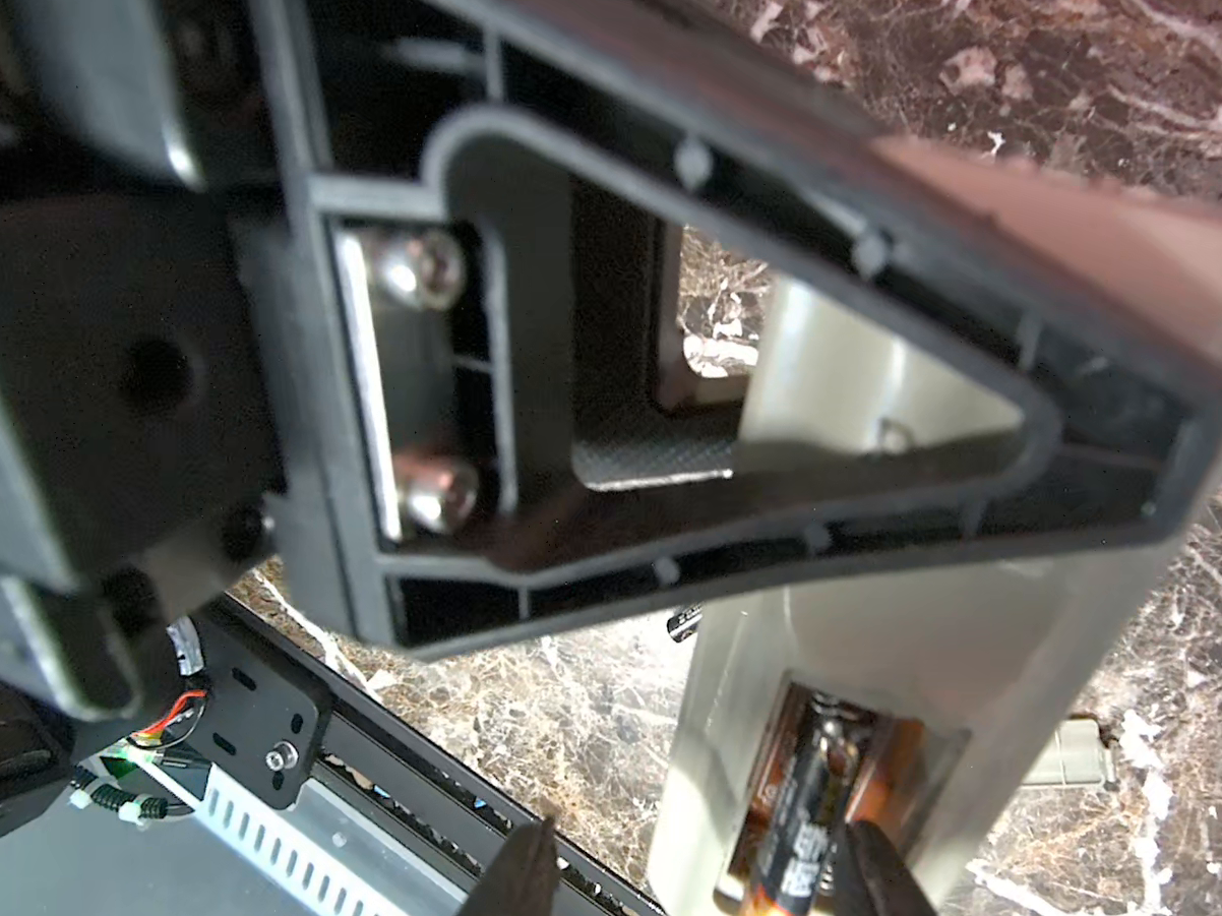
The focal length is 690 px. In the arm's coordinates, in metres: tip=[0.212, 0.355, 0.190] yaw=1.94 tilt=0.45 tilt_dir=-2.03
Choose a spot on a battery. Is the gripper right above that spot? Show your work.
Battery: pixel (809, 808)
Going straight down, the gripper lands at: (707, 805)
Error right in the picture ≈ 0.016 m
Error up in the picture ≈ 0.005 m
Picture right, in the arm's axes = (cos(yaw), sin(yaw)) = (cos(1.94), sin(1.94)) = (-0.361, 0.933)
Picture up, in the arm's axes = (-sin(yaw), cos(yaw)) = (-0.933, -0.361)
Move = error right × picture right + error up × picture up = 0.016 × (-0.361, 0.933) + 0.005 × (-0.933, -0.361) = (-0.010, 0.013) m
Goal = tip + move = (0.212, 0.355) + (-0.010, 0.013) = (0.202, 0.368) m
Distance to move = √((-0.010)² + 0.013²) = 0.016 m
Lined up (within 0.02 m)? 0.016 < 0.02, so yes
